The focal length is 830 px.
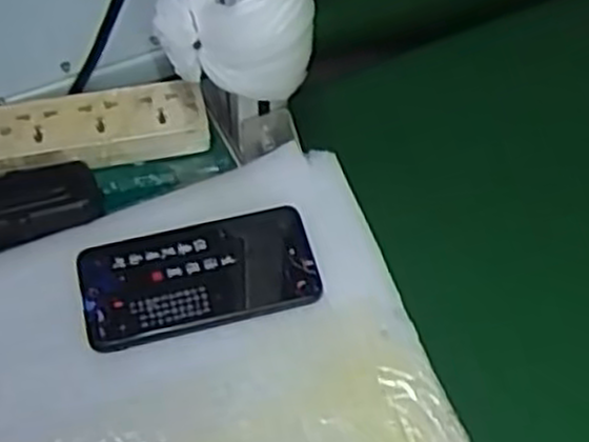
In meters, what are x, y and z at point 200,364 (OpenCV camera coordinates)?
(-0.062, 0.094, 0.545)

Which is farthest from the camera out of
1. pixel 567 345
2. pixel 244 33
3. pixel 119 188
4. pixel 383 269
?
pixel 567 345

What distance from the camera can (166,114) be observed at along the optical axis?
62.6cm

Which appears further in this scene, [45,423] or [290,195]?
[290,195]

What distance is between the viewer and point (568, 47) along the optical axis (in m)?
0.710

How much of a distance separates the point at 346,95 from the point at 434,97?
8.2 cm

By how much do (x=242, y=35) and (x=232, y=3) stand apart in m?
0.020

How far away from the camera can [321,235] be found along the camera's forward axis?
1.911 feet

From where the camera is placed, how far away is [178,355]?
548mm

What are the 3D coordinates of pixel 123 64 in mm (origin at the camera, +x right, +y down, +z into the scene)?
(-135, -124, 658)

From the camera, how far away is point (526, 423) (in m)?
0.770

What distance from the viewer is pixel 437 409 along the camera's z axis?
521 mm

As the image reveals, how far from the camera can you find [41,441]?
51.6cm

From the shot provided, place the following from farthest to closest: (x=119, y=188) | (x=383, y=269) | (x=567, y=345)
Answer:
1. (x=567, y=345)
2. (x=119, y=188)
3. (x=383, y=269)

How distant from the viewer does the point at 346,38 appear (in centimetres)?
75.6

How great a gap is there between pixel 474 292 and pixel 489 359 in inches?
2.54

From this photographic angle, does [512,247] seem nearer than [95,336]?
No

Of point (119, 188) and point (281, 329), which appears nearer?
point (281, 329)

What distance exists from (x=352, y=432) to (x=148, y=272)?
6.75 inches

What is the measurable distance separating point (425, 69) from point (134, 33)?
0.248m

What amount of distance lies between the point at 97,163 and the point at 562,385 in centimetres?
45.9

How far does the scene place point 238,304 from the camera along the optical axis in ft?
1.788

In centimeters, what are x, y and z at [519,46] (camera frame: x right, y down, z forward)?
(19.2, -14.9, 71.1)
